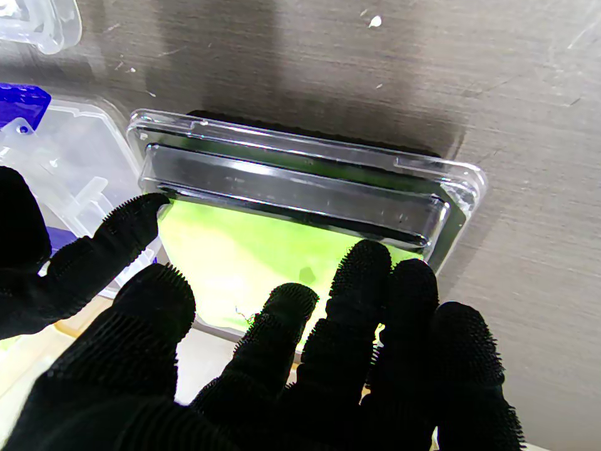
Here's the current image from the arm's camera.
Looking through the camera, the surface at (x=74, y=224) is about 7 in away.
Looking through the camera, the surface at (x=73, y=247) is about 5 in away.
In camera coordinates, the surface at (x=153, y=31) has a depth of 6 in.
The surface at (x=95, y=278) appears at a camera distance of 5 in.
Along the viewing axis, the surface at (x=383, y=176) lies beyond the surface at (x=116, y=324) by 2 in.
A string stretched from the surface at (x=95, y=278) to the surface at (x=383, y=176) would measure 5 in.
